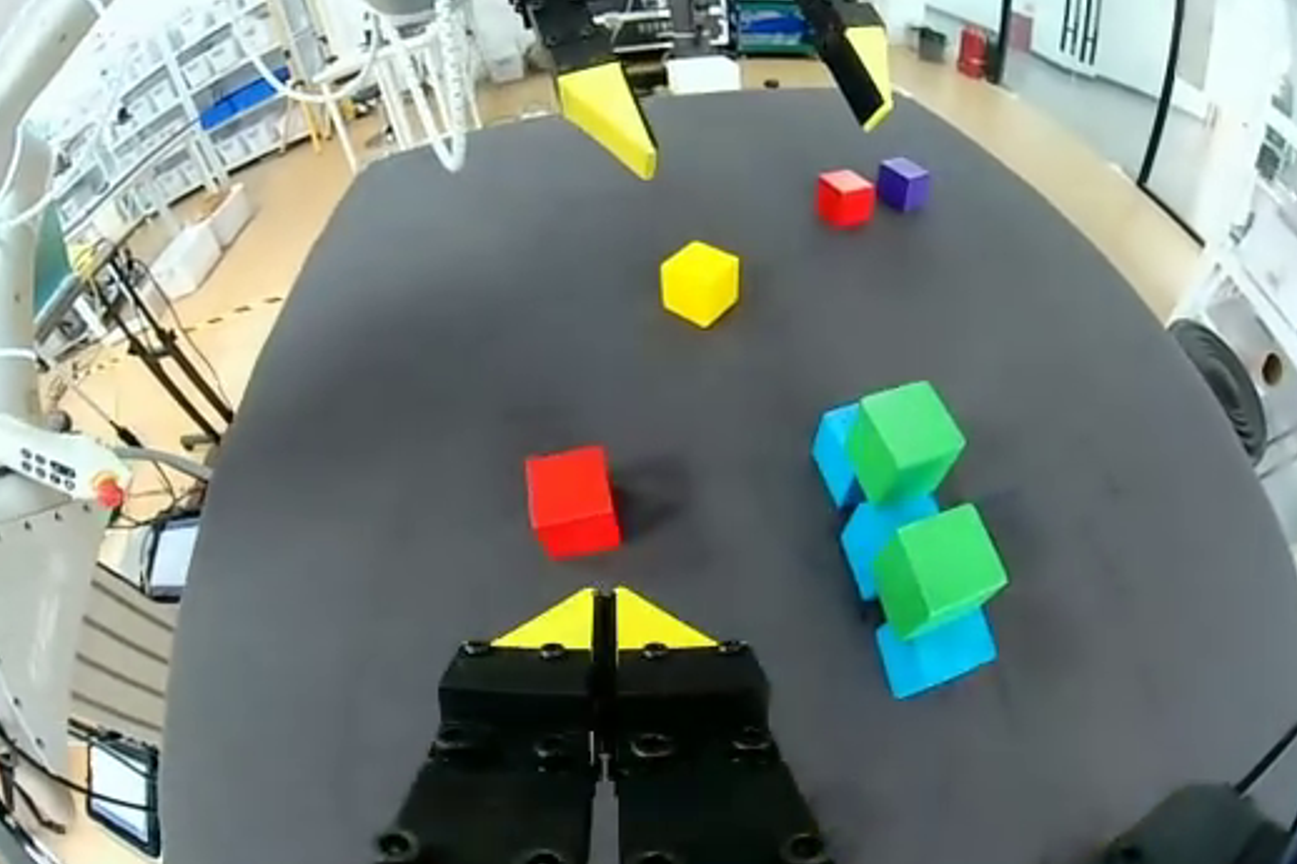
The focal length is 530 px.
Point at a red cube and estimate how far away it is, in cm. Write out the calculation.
Position in the image: (572, 499)
Endpoints: (560, 451), (581, 554)
Span in pixels = sqrt((581 - 560)^2 + (554 - 451)^2) = 105 px
Physical span: about 4.1 cm
Distance from the camera = focal length * physical span / span in pixels = 530 * 4.1 / 105 = 20.7 cm
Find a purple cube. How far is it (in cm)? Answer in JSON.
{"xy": [902, 184], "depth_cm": 32.8}
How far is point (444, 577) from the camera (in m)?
0.205
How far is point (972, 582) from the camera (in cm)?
12.1
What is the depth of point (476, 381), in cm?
27.6
